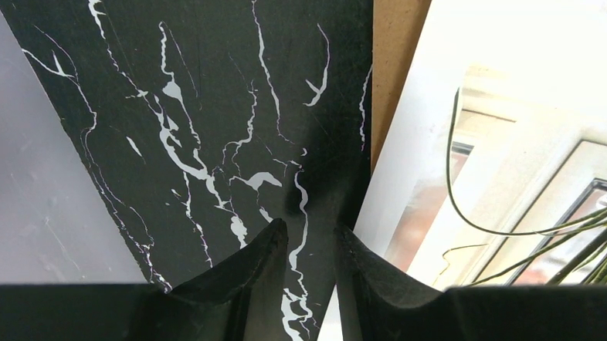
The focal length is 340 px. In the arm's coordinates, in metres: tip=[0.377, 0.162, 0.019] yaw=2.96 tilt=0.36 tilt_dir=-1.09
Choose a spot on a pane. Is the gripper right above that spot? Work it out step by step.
Pane: pixel (548, 264)
Spot straight below the gripper: (310, 222)
Error right in the picture ≈ 0.097 m
Error up in the picture ≈ 0.001 m
Picture right, in the arm's axes = (cos(yaw), sin(yaw)) = (cos(2.96), sin(2.96)) = (-0.984, 0.181)
Picture up, in the arm's axes = (-sin(yaw), cos(yaw)) = (-0.181, -0.984)
Move = error right × picture right + error up × picture up = 0.097 × (-0.984, 0.181) + 0.001 × (-0.181, -0.984) = (-0.096, 0.017) m
New position = tip + move = (0.377, 0.162) + (-0.096, 0.017) = (0.281, 0.179) m
Length of the move = √((-0.096)² + 0.017²) = 0.097 m
Lined up (within 0.02 m)? 0.097 ≥ 0.02, so no
